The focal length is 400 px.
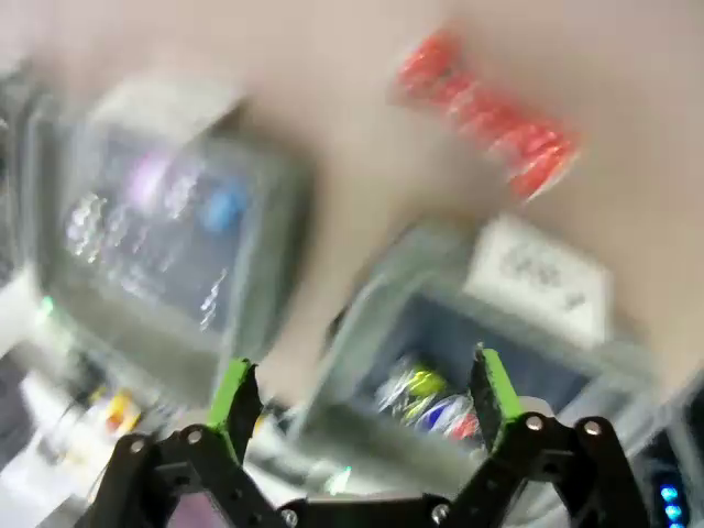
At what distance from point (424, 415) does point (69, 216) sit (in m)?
0.443

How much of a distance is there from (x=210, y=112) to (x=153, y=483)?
0.298 meters

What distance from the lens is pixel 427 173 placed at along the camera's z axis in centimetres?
30.2

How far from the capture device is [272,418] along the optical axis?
67.1cm

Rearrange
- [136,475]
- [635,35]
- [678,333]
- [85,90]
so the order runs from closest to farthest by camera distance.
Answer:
[136,475]
[635,35]
[678,333]
[85,90]

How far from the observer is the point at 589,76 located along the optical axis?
23.0cm

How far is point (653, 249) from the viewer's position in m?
0.268

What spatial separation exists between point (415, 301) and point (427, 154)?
127 millimetres

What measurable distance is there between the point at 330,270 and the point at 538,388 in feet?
0.763

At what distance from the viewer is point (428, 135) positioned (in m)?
0.289

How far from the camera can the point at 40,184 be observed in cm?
32.9

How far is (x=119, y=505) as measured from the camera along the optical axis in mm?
70

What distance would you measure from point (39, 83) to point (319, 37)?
0.408m

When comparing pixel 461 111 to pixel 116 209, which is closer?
pixel 461 111

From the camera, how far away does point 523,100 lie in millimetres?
255

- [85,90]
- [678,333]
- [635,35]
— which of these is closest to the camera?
[635,35]

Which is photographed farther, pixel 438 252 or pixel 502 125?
pixel 438 252

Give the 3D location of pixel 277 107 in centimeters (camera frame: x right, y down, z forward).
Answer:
(-6.3, -13.8, 31.2)

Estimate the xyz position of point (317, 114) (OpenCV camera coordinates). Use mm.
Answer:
(-29, -127, 306)

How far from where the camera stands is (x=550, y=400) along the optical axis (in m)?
0.354

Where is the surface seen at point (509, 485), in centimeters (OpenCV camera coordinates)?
(3.6, 4.8, 7.7)

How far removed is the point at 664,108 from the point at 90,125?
0.463 metres

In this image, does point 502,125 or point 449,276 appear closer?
point 502,125
